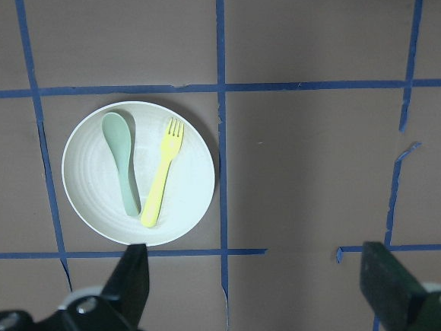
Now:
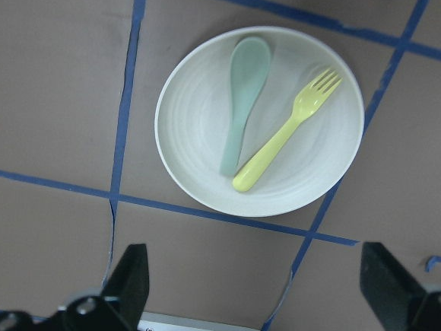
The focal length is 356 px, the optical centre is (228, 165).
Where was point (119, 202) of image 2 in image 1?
[68, 259]
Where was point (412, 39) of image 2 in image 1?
[226, 83]
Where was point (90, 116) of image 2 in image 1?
[28, 196]
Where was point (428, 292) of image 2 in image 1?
on the gripper
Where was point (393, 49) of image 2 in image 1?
[216, 93]
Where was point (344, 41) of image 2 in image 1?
[178, 98]
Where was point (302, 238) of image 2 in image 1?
[219, 257]
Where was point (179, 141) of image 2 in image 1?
[92, 198]
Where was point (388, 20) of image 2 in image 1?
[201, 76]
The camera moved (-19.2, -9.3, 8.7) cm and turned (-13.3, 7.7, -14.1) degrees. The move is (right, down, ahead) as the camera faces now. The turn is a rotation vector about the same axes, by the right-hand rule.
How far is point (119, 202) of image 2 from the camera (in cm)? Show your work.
Match in image 1: (68, 259)
Lens distortion: small
Without the rotation = (68, 259) rotated by (13.3, -7.7, 14.1) degrees = (2, 129)
Disparity in x = 2 − 119 = -117 px
Pixels from centre = 2 − 228 = -226 px
Depth = (focal length × move right − pixels from centre × move ahead) / disparity = (356 × (-19.2) − (-226) × 8.7) / (-117) = (-6835.2 − (-1966.2)) / (-117) = -4869 / (-117) = 41.6 cm
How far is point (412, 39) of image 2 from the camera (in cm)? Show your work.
Match in image 1: (226, 83)
Lens distortion: small
Without the rotation = (226, 83) rotated by (13.3, -7.7, 14.1) degrees = (209, -15)
Disparity in x = 209 − 412 = -203 px
Pixels from centre = 209 − 228 = -19 px
Depth = (focal length × move right − pixels from centre × move ahead) / disparity = (356 × (-19.2) − (-19) × 8.7) / (-203) = (-6835.2 − (-165.3)) / (-203) = -6669.9 / (-203) = 32.9 cm
